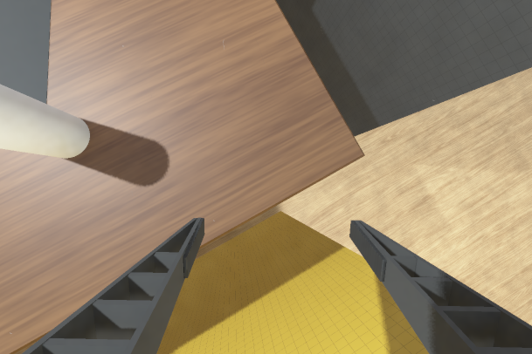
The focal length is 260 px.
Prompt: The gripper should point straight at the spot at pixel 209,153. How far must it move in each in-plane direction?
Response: 1.8 inches to the left and 0.6 inches up to line up with the spot at pixel 209,153.

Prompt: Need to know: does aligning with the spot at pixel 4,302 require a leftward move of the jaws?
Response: yes

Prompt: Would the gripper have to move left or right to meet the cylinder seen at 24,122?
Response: Left, judging by the image.

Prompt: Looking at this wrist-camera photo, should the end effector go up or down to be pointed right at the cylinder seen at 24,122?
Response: Shift up, then it points at the cylinder seen at 24,122.

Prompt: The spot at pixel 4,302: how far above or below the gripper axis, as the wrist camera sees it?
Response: Should be 3.2 inches down.

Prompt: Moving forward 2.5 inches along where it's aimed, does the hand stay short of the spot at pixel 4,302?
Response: no

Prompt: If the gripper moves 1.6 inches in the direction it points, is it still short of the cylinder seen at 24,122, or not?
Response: no

